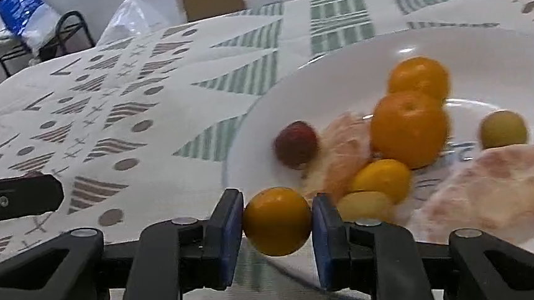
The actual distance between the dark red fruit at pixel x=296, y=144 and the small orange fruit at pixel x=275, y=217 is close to 11.9 cm.
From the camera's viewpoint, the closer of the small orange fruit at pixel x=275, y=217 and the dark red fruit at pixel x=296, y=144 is the small orange fruit.
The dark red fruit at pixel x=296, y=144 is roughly 2.4 cm across.
